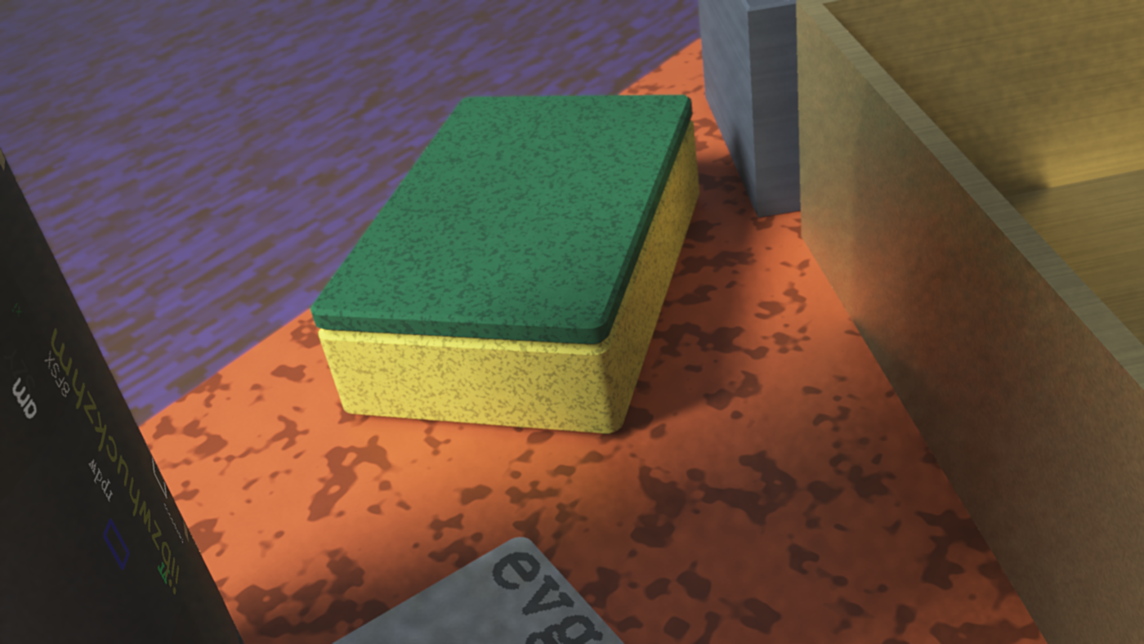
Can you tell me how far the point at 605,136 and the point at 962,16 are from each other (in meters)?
0.09

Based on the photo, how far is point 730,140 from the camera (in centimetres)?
34.3

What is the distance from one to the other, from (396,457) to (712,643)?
0.291 ft

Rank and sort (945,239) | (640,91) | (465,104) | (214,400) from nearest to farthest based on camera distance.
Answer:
1. (945,239)
2. (214,400)
3. (465,104)
4. (640,91)

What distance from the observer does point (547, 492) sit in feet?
0.80

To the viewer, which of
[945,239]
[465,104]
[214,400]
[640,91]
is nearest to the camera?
[945,239]

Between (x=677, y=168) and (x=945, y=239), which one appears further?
(x=677, y=168)

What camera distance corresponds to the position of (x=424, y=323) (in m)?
0.24

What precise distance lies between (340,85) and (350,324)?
6.660 feet

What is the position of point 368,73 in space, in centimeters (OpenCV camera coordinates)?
(-40.0, -48.7, 221.4)

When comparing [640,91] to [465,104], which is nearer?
[465,104]

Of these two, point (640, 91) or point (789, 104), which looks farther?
point (640, 91)

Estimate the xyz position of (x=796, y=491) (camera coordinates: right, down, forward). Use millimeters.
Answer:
(46, 35, 232)

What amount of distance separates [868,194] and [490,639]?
0.12 metres

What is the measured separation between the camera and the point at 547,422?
0.834ft

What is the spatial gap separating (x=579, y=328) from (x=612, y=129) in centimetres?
8.6

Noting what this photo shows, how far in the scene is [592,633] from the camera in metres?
0.21

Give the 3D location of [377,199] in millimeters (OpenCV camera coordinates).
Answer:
(-310, -195, 1798)

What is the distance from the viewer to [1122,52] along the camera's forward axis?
0.929 feet

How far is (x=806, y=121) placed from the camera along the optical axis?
280mm

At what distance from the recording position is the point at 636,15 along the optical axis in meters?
2.26

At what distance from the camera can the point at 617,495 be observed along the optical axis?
23.9 cm

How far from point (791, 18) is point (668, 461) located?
118 mm
